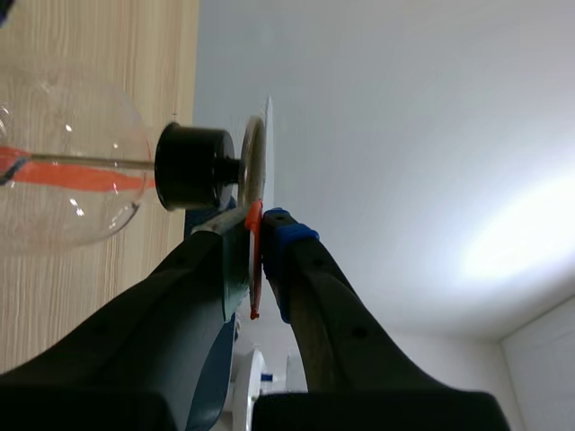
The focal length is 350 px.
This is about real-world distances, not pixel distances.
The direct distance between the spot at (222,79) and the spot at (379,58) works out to 1.5 feet.
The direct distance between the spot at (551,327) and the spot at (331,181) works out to 6.1 feet.
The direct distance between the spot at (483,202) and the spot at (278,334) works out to 5.8 feet.
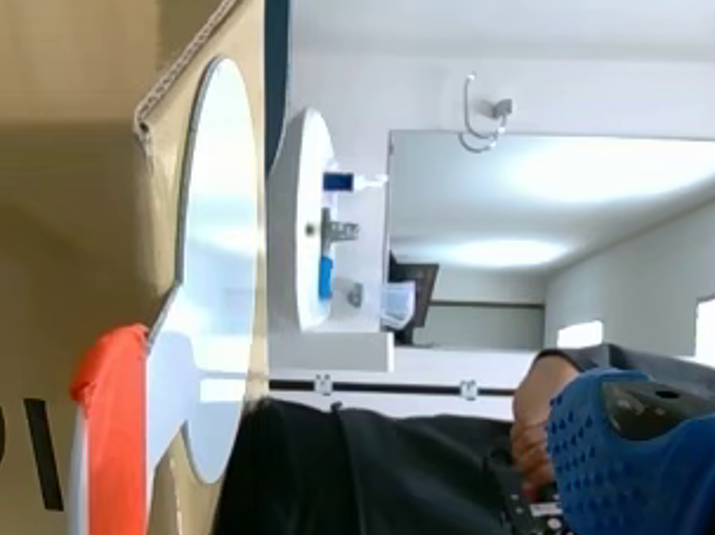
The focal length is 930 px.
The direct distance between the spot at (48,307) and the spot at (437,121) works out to 8.7 feet.
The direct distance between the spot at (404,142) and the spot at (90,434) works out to 8.8 feet.
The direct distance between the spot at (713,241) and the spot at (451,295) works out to 2.5 feet.
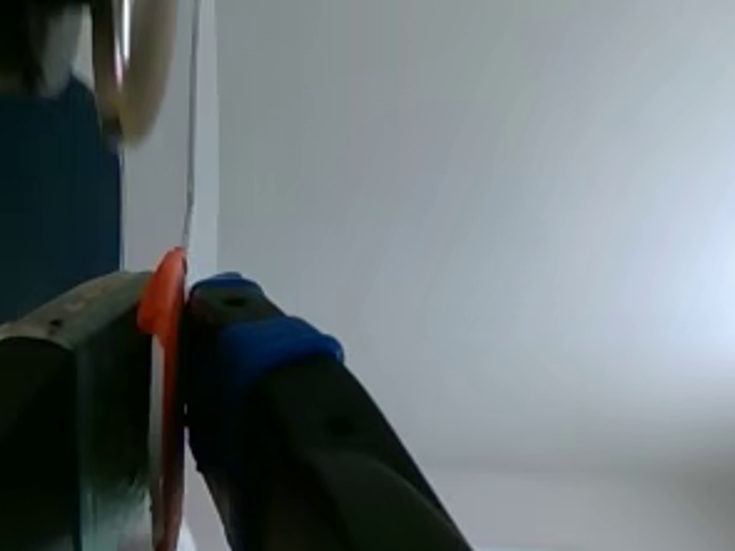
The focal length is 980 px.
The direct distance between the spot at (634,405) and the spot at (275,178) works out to 4.0 feet.
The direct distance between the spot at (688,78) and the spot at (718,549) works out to 5.8 feet.
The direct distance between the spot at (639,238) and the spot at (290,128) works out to 2.2 feet.
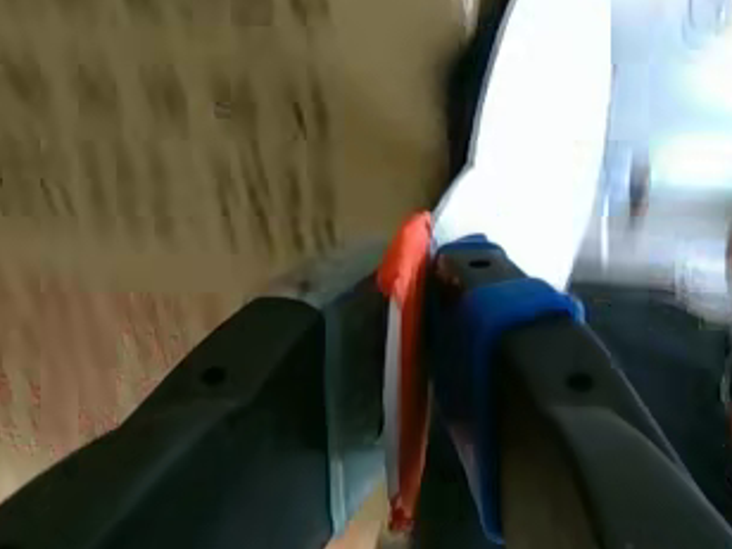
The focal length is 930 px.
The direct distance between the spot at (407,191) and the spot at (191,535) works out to 0.2 feet.
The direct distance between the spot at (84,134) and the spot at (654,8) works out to 8.7 feet.
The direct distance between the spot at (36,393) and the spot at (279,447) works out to 0.3 feet.
